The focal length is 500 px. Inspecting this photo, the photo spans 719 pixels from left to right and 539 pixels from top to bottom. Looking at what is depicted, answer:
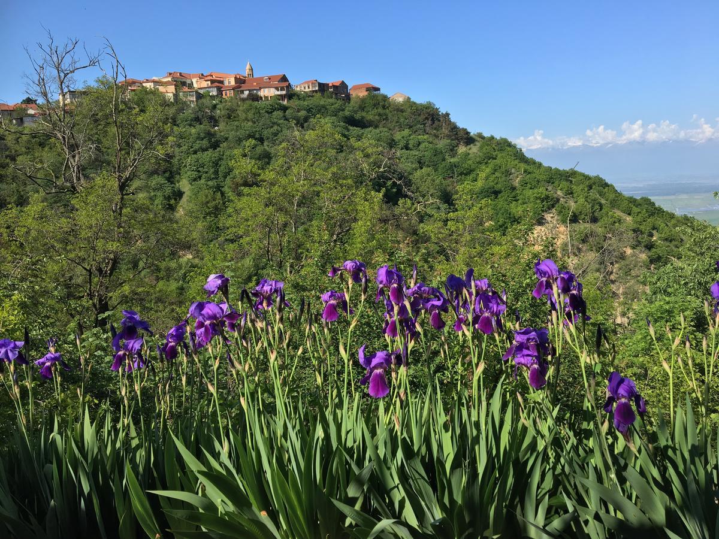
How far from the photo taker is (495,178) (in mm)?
46812

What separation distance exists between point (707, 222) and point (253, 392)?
2472cm

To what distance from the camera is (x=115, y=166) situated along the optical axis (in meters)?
16.2

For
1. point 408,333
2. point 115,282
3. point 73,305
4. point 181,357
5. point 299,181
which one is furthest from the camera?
point 299,181

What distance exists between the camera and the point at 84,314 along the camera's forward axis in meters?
11.6

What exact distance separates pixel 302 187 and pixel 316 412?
1708 cm

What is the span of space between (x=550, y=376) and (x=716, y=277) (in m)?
16.2

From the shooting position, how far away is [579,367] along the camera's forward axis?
5148 millimetres

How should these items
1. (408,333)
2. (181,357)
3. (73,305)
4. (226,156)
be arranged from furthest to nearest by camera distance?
(226,156)
(73,305)
(181,357)
(408,333)

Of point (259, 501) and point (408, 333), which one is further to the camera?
point (408, 333)

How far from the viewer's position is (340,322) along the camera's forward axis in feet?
11.5

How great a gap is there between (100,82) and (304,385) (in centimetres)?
1797

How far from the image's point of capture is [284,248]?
1523 cm

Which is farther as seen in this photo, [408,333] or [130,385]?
[130,385]

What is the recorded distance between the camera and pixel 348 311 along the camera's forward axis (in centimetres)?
241

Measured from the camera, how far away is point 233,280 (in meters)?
8.45

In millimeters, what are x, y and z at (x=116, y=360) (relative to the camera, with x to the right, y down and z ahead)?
(-1125, 420, 2301)

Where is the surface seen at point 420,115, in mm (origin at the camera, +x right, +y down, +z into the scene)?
(7916, -19886, 64062)

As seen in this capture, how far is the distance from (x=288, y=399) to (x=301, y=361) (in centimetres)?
267

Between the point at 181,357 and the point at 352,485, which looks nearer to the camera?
the point at 352,485

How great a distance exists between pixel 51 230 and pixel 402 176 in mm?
25970

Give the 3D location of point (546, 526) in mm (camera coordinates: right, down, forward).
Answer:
(599, 823, 1590)

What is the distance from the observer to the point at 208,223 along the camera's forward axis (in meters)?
25.8
